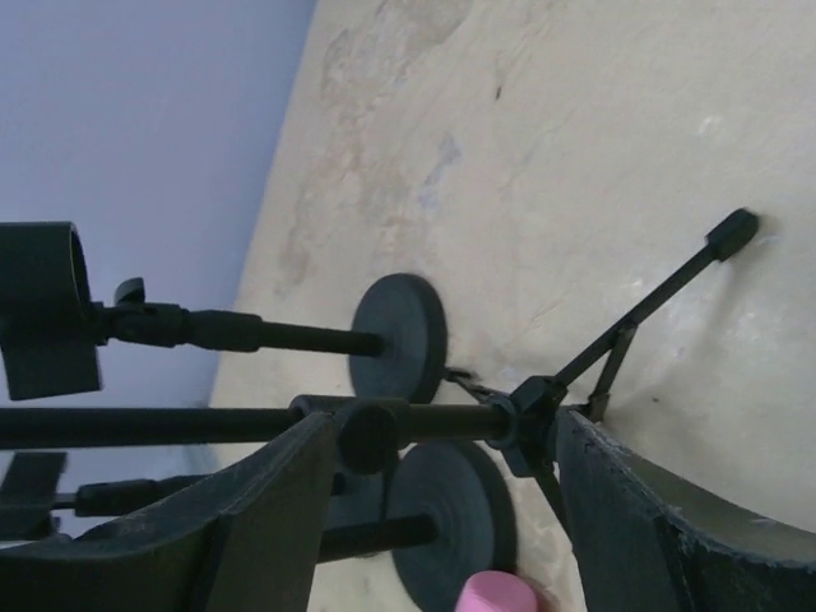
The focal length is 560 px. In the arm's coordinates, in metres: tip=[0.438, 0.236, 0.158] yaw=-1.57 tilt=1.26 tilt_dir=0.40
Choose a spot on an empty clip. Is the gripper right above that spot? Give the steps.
Empty clip: pixel (31, 306)
Where the gripper would land: (691, 428)
Offset right in the image ~ -0.190 m
Offset up in the image ~ 0.054 m
Image right, in the arm's axes = (cos(yaw), sin(yaw)) = (cos(-1.57), sin(-1.57)) = (0.001, -1.000)
Image up, in the arm's axes = (-sin(yaw), cos(yaw)) = (1.000, 0.001)
Move = offset right * image right + offset up * image up = -0.190 * (0.001, -1.000) + 0.054 * (1.000, 0.001) = (0.054, 0.190) m
New position = tip + move = (0.438, 0.236) + (0.054, 0.190) = (0.492, 0.426) m
Distance to move = sqrt(0.054**2 + 0.190**2) = 0.198 m
Lined up (within 0.02 m)? 0.198 >= 0.02, so no
